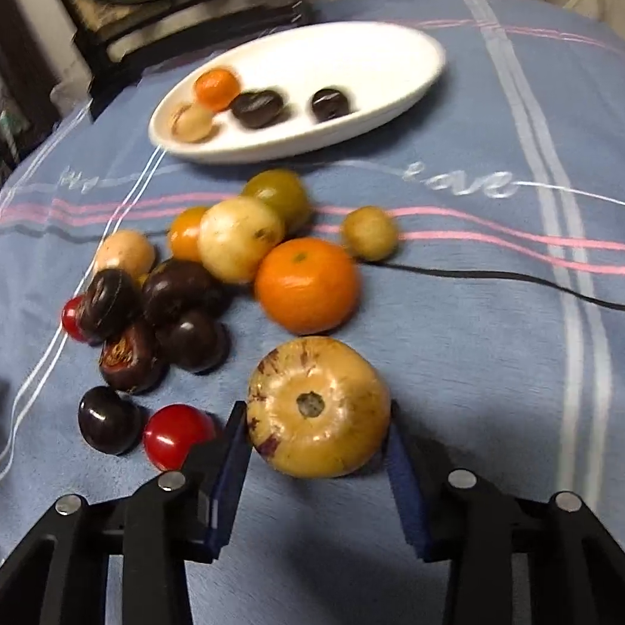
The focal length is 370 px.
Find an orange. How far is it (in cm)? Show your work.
Pixel: (308, 282)
Edge pixels: (265, 312), (352, 259)
Apparent span = sqrt((352 - 265)^2 + (312 - 259)^2) = 102 px
Physical span ≈ 4.3 cm
Distance = focal length * physical span / apparent span = 370 * 4.3 / 102 = 15.6 cm
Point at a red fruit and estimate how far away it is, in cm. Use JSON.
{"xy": [179, 427], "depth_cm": 13.6}
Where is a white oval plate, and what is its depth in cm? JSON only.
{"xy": [384, 66], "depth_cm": 27.2}
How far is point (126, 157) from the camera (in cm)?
30.8
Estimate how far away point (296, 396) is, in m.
0.105
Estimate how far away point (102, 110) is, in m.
0.432
